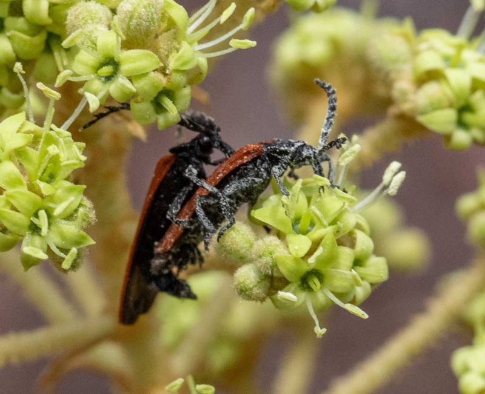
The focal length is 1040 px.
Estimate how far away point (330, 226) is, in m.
0.063
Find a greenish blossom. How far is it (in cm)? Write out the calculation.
Pixel: (314, 245)
Edge pixels: (249, 299), (398, 163)
Size in pixels = √((398 − 249)² + (299 − 163)²) = 202 px
Real size ≈ 1.2 cm
Distance from the camera = focal length × real size ÷ size in pixels = 1040 × 1.2 ÷ 202 = 6.2 cm
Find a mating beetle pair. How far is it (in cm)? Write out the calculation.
Pixel: (209, 206)
Edge pixels: (120, 311), (334, 92)
Size in pixels = √((334 − 120)² + (311 − 92)²) = 306 px
Real size ≈ 2.0 cm
Distance from the camera = focal length × real size ÷ size in pixels = 1040 × 2.0 ÷ 306 = 6.8 cm
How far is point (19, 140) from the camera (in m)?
0.059
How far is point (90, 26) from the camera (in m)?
0.060
